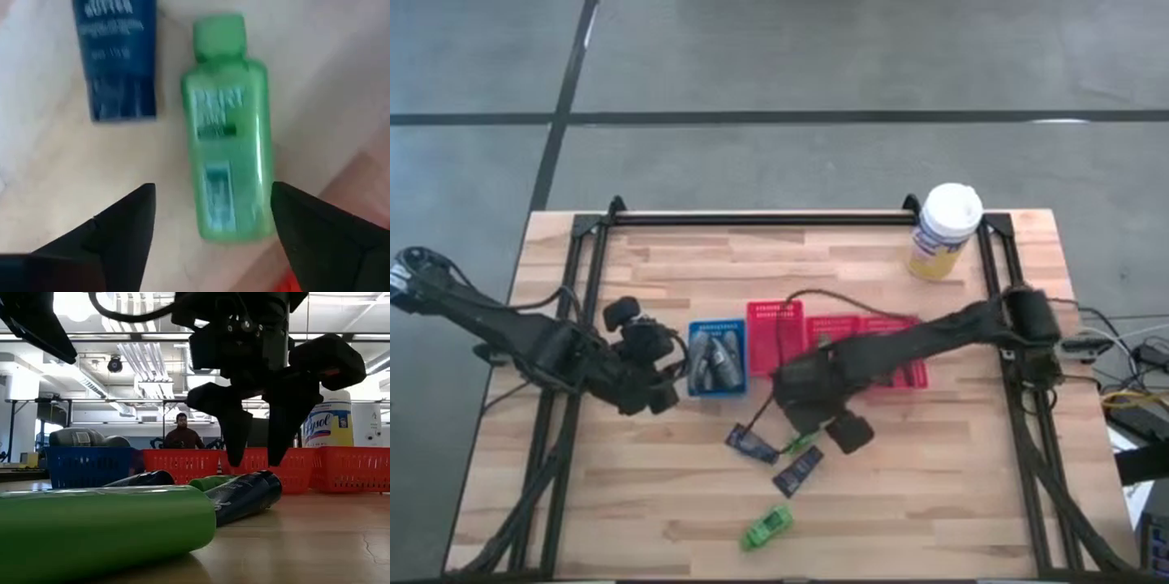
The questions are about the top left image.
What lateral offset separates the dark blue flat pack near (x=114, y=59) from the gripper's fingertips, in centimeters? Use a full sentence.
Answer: The lateral shift required before the jaws line up with the dark blue flat pack near (x=114, y=59) is 4.3 centimeters left.
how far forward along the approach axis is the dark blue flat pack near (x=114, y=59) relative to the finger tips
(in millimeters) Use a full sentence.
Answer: Along the gripper's pointing direction, the dark blue flat pack near (x=114, y=59) lies ahead of the fingertips by 23 millimeters.
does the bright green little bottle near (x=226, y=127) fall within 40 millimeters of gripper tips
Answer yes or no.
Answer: yes
